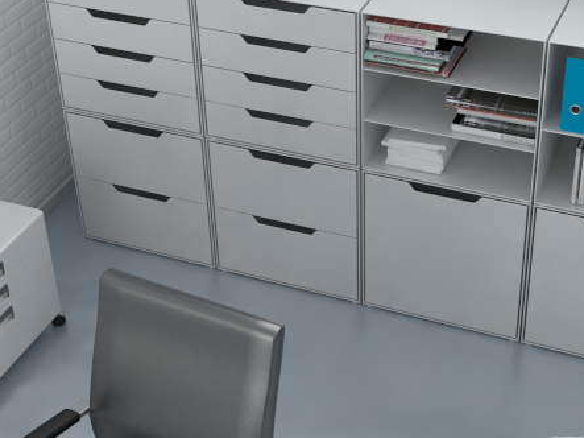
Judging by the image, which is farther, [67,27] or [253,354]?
[67,27]

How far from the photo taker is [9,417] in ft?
12.5

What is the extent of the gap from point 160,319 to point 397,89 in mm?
1455

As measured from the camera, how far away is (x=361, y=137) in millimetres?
3767

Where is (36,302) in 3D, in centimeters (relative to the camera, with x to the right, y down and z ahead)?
(-85, 28, 397)

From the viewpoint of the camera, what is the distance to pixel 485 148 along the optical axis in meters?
3.90

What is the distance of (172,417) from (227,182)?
4.69ft

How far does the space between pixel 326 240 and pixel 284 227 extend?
1.59 ft

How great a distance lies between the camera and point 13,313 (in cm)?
386

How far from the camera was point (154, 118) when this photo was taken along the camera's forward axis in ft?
13.4

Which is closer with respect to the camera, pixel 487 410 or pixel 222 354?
pixel 222 354

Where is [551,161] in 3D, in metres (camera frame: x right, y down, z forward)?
(0.85, -0.19, 3.79)

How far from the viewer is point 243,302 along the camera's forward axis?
4213mm

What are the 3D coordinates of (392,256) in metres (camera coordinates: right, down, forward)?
(0.34, 0.13, 4.00)

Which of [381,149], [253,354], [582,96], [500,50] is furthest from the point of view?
[381,149]

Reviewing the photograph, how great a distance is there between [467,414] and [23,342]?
58.3 inches

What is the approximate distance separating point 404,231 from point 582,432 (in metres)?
0.86

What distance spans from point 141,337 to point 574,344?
169 cm

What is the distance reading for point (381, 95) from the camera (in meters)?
3.85

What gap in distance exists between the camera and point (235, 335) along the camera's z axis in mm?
2679

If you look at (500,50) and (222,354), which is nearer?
(222,354)

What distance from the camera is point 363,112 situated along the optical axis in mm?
3714

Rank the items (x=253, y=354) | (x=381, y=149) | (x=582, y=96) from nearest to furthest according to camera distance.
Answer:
1. (x=253, y=354)
2. (x=582, y=96)
3. (x=381, y=149)
